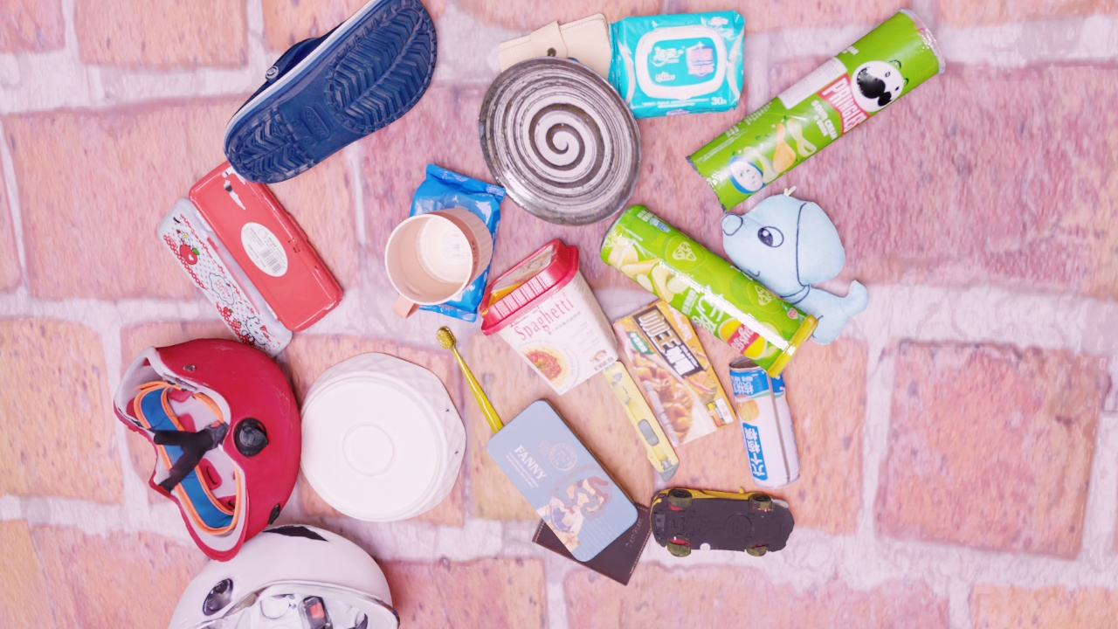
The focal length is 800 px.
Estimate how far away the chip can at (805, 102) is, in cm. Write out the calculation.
Edge pixels: (708, 183), (932, 34)
True span parallel to the image plane: about 25.6 cm
Span in pixels = sqrt((932 - 708)^2 + (183 - 34)^2) = 269 px
Depth = focal length * true span / span in pixels = 800 * 25.6 / 269 = 76.1 cm
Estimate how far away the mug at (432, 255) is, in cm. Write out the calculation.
Edge pixels: (438, 210), (438, 304)
True span parallel to the image plane: about 9.2 cm
Span in pixels = 304 - 210 = 94 px
Depth = focal length * true span / span in pixels = 800 * 9.2 / 94 = 78.3 cm
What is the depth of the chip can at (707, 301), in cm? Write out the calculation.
Edge pixels: (612, 224), (797, 349)
True span parallel to the image plane: about 22.2 cm
Span in pixels = sqrt((797 - 612)^2 + (349 - 224)^2) = 223 px
Depth = focal length * true span / span in pixels = 800 * 22.2 / 223 = 79.6 cm
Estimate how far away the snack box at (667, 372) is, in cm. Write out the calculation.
Edge pixels: (640, 307), (704, 435)
True span parallel to the image plane: about 15.3 cm
Span in pixels = sqrt((704 - 640)^2 + (435 - 307)^2) = 143 px
Depth = focal length * true span / span in pixels = 800 * 15.3 / 143 = 85.6 cm
